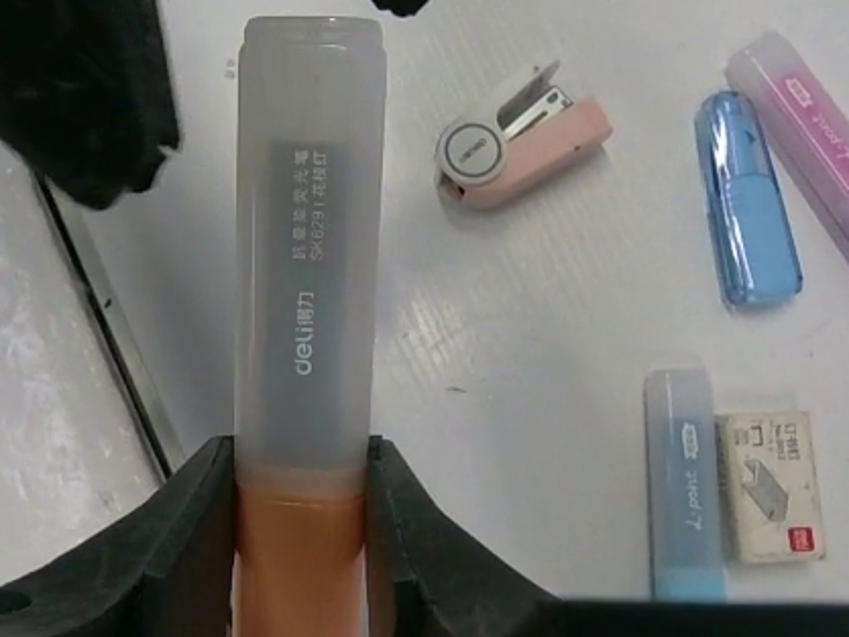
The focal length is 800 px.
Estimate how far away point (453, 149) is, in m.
0.299
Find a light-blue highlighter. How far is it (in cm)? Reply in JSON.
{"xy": [685, 505], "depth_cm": 28.7}
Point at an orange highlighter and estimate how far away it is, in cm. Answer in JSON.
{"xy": [308, 279], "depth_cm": 12.8}
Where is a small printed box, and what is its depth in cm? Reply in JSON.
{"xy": [776, 509], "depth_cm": 28.3}
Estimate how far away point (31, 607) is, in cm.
7.2
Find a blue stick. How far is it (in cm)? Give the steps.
Position in the image: (742, 228)
Edge pixels: (721, 91), (767, 308)
Size in the image = √((767 - 721)² + (308 - 91)²) = 222 px
Physical size ≈ 8.7 cm
Depth = focal length · physical size / size in the image = 800 · 8.7 / 222 = 31.4 cm
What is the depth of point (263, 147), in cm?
12.6
